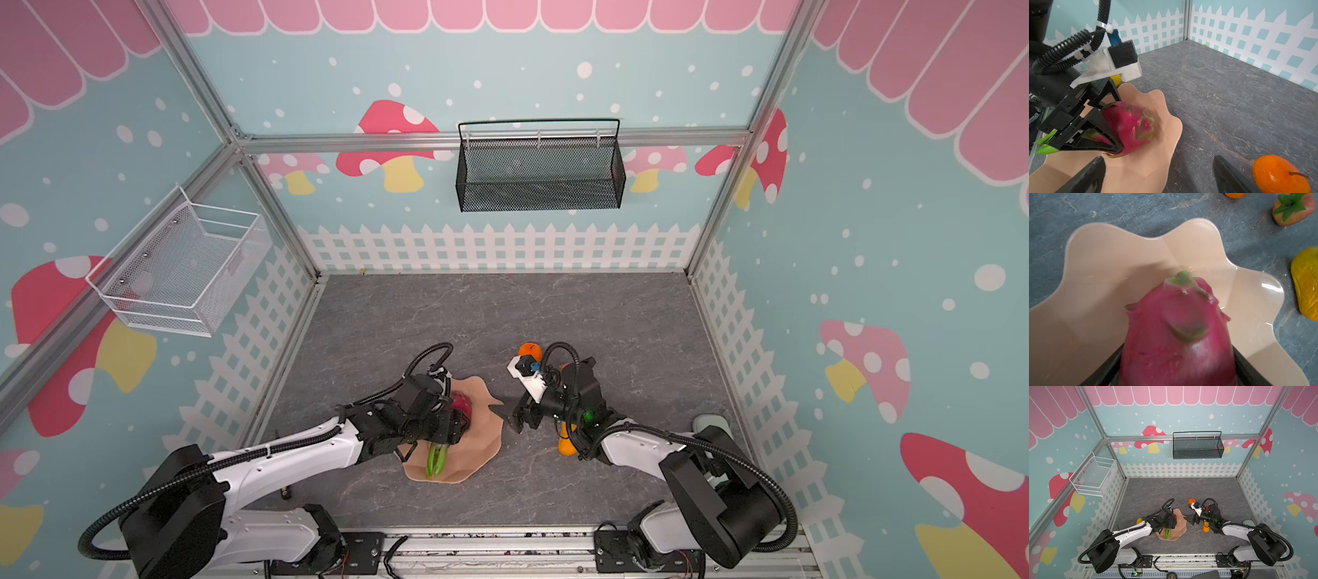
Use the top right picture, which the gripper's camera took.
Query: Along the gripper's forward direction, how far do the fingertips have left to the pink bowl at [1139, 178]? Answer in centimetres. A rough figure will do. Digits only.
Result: 5
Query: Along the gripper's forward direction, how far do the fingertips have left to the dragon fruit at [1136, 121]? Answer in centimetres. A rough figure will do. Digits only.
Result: 10
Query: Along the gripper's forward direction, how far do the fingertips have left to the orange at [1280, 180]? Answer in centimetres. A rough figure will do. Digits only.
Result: 3
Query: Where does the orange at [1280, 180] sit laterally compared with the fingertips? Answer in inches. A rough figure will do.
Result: right by 7
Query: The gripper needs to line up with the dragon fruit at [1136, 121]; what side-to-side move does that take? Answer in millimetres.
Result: left by 37
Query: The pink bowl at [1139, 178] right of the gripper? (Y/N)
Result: N
